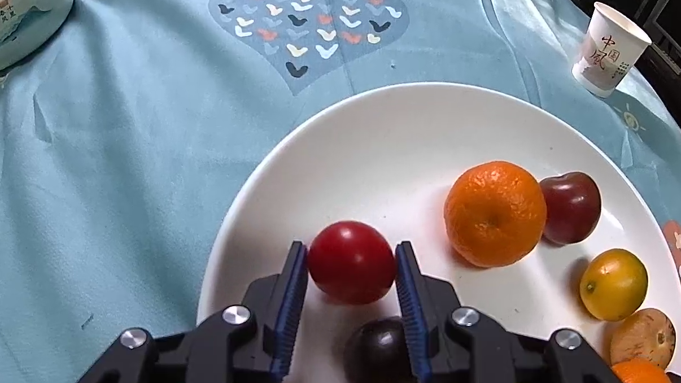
Would the robot find the small red round fruit at column 349, row 258 too wide for its fingers, which open to 5.1cm? Write 1 for yes and 0 for no. 0
Relative position in the image: is the small red round fruit at column 349, row 258 right or left of the paper cup? Left.
Which horizontal direction does the white oval plate at column 380, row 159 take toward the paper cup in this image, right or left? Right.
Thinking about the small red round fruit at column 349, row 258, would the paper cup need to go farther away from the camera or closer to the camera to end up in the same spot? Closer.
Answer farther or closer: relative to the camera, which way must the small red round fruit at column 349, row 258 move to reach the white oval plate at column 380, row 159? Farther.
is the small red round fruit at column 349, row 258 down or up from the paper cup in the frame Down.
